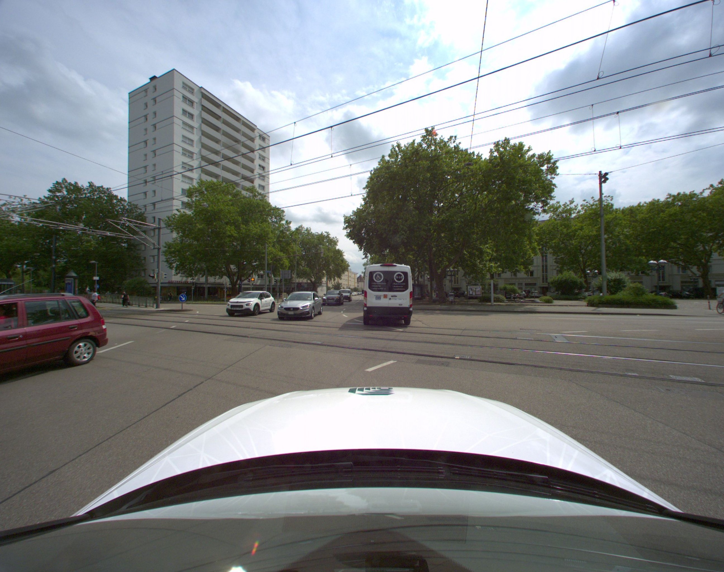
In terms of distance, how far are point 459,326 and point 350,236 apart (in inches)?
858

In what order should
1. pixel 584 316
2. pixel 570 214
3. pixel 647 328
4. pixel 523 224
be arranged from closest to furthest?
pixel 647 328
pixel 584 316
pixel 523 224
pixel 570 214

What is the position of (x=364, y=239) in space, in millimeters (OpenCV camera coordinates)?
(-243, -4862, 29922)

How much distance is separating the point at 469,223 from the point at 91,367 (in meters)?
25.6

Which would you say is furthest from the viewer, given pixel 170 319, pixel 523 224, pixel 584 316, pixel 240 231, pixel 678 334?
pixel 240 231

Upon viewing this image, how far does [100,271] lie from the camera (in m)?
49.3

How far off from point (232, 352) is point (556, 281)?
147 ft

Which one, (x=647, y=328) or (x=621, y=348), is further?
(x=647, y=328)

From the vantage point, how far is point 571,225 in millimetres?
47390

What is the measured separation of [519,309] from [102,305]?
23.7m

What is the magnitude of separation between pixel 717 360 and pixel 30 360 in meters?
12.9

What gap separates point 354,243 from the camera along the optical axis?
95.9 feet

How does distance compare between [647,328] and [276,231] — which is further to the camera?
[276,231]

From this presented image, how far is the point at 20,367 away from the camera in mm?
4743

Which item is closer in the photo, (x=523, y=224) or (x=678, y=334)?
(x=678, y=334)

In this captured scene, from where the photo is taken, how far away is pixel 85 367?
5614 mm

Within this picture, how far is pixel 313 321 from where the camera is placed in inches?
513

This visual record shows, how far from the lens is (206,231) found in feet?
136

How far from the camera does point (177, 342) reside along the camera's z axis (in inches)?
319

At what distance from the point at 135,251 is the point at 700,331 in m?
73.3

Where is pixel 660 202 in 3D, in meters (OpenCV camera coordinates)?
(46.70, -12.82, 43.15)

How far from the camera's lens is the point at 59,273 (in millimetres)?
52799

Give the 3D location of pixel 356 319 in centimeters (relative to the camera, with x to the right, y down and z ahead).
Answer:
(-55, 178, 1394)
